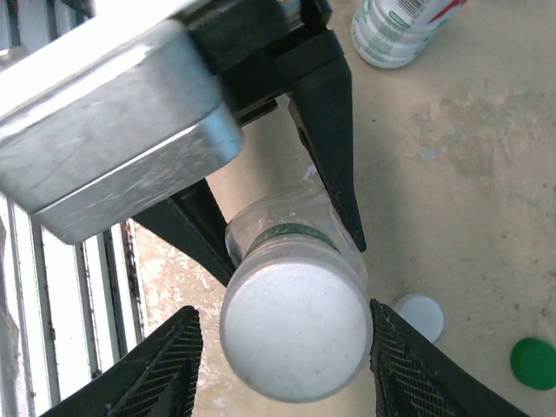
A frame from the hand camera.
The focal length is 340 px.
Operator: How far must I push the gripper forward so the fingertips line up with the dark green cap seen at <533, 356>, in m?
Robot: Roughly 0.124 meters
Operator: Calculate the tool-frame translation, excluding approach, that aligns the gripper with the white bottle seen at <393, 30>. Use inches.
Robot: Right 3.3 inches / up 2.8 inches
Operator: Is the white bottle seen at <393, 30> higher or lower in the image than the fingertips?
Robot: Higher
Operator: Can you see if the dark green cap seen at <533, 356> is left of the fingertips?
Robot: No
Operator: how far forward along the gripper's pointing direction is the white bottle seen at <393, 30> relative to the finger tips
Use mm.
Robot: Roughly 225 millimeters
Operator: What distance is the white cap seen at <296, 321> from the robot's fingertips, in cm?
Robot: Roughly 1.3 centimeters
